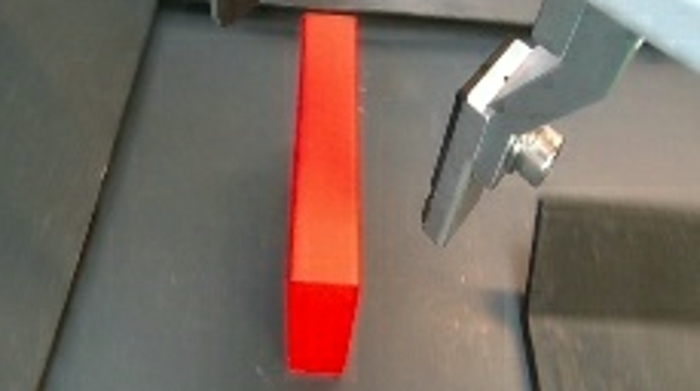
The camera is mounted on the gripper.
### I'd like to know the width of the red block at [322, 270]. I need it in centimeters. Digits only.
2.4

